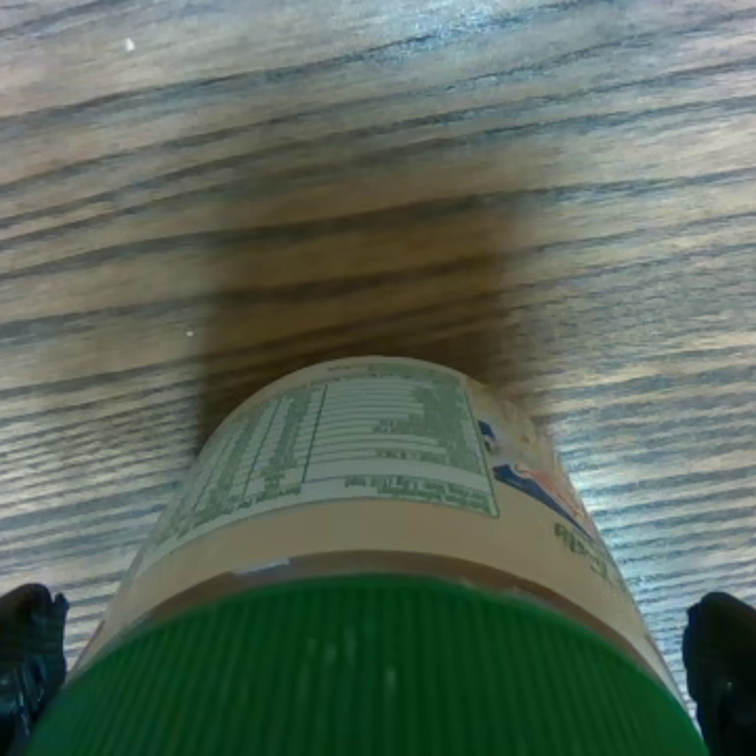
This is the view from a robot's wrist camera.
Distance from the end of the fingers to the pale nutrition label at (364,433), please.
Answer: approx. 1.2in
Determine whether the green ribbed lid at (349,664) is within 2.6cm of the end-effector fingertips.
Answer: no
